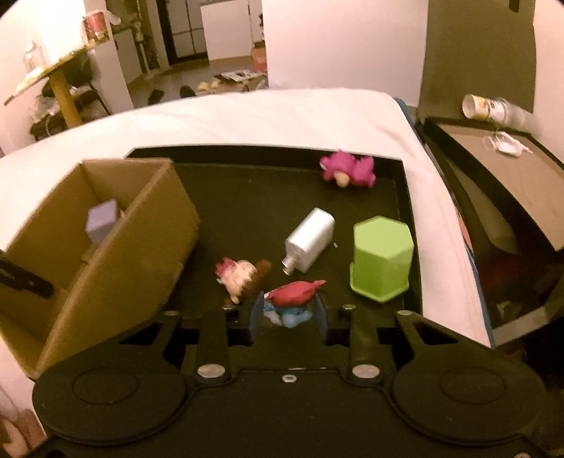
Query: Which lies at the greater depth: the white bottle at [308, 244] or the surface at [270, 79]?
Result: The surface at [270, 79].
Query: Find the distance between the black tray at [246, 197] and the camera. Measure in millimeters.
Result: About 300 millimetres.
Query: What depth would a depth sensor at the camera report for the surface at [430, 427], in millimeters?
Result: About 35 millimetres.
Query: I'm trying to figure out if the glossy green hexagonal block at [381, 259] or the pink toy at [347, 169] is closer to the camera. Which?
Result: The glossy green hexagonal block.
Query: Tell me how far into the scene the brown-haired doll at [239, 277] sits, measured from the camera. Measure in millimeters.
Result: About 199 millimetres.
